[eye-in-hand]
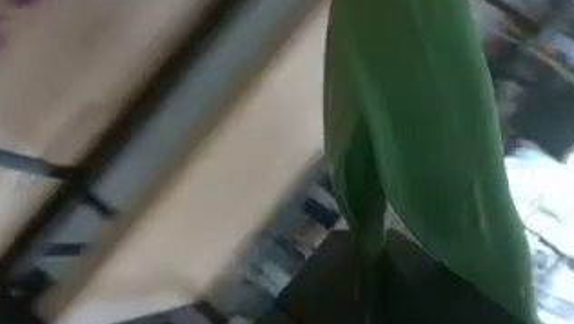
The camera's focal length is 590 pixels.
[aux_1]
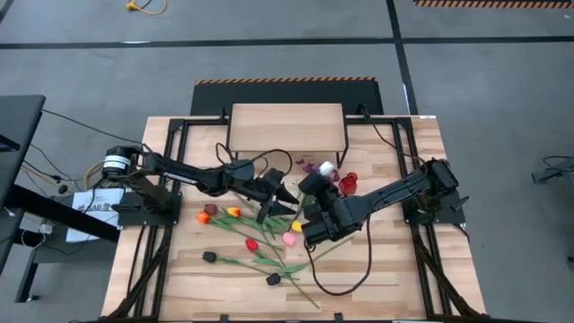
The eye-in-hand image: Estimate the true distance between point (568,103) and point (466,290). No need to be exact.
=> The distance from point (568,103) to point (466,290) is 336 cm.
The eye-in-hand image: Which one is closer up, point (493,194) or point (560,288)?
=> Comparing point (493,194) and point (560,288), the smaller distance from the camera belongs to point (493,194).
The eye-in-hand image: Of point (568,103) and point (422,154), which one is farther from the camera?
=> Of point (422,154) and point (568,103), the one sitting further away is point (568,103).
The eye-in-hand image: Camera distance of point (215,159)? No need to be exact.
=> Relative to the camera, point (215,159) sits at a depth of 27 cm.
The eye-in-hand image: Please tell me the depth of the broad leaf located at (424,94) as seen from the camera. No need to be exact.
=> Looking through the camera, the broad leaf located at (424,94) is about 8 cm away.
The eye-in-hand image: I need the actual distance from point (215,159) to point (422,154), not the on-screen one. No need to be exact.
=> The actual distance between point (215,159) and point (422,154) is close to 20 cm.
